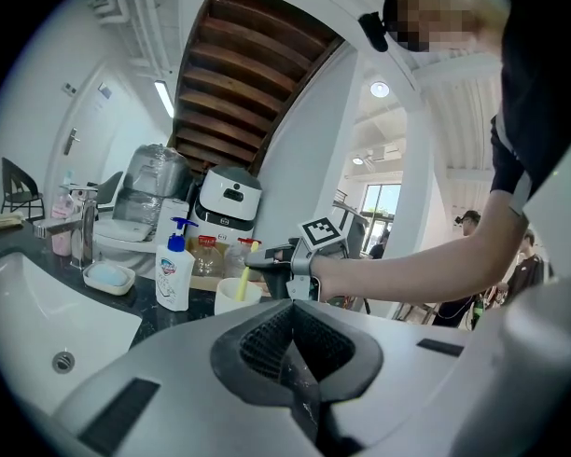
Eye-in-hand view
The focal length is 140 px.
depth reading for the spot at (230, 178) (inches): 42.6
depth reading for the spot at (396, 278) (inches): 6.7
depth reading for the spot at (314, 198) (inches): 27.5
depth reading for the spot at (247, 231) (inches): 49.1
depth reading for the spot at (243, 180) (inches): 44.6
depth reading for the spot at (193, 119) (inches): 52.6
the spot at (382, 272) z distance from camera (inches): 7.2
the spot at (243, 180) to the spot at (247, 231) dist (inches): 17.8
